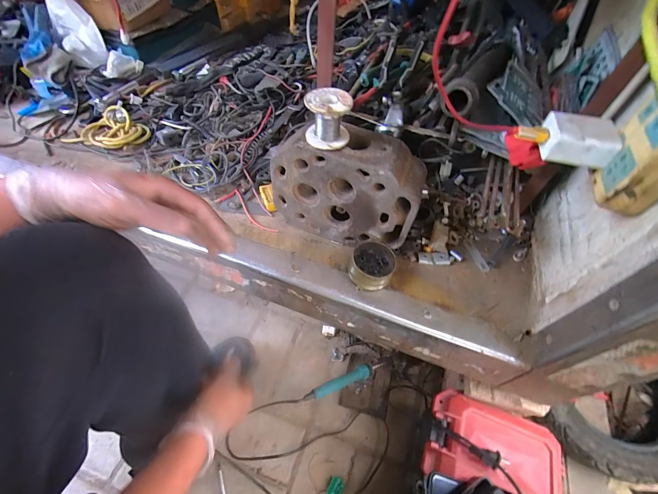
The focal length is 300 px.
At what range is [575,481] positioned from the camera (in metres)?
0.575

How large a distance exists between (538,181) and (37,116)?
0.963m

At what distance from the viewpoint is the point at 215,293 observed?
77.0cm

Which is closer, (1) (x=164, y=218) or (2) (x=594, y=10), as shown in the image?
(1) (x=164, y=218)

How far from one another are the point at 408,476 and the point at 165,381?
1.519ft

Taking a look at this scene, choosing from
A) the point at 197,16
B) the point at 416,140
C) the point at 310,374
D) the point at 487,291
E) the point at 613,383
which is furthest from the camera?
the point at 197,16

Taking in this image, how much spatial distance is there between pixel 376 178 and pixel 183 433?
368 millimetres

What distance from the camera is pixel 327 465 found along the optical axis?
1.831 ft

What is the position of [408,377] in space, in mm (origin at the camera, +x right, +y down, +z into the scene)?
(173, 286, 659)

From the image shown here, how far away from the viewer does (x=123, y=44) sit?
2.300 feet

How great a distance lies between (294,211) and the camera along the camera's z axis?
18.39 inches

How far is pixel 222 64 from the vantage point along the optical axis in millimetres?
735

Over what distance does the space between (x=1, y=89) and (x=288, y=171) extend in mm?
758

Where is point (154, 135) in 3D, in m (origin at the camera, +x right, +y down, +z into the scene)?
(-0.353, -0.224, 0.610)

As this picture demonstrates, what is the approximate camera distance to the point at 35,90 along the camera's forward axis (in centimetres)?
67.4

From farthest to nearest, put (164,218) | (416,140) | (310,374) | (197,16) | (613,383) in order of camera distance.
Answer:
(197,16)
(310,374)
(416,140)
(613,383)
(164,218)

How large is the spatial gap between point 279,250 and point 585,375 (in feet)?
1.377

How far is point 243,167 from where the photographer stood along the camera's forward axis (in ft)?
1.792

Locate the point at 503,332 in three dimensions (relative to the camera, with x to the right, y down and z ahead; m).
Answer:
(0.236, 0.116, 0.408)

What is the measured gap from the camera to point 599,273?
0.316 metres

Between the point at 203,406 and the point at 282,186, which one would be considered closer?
the point at 203,406

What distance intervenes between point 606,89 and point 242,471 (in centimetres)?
77.7
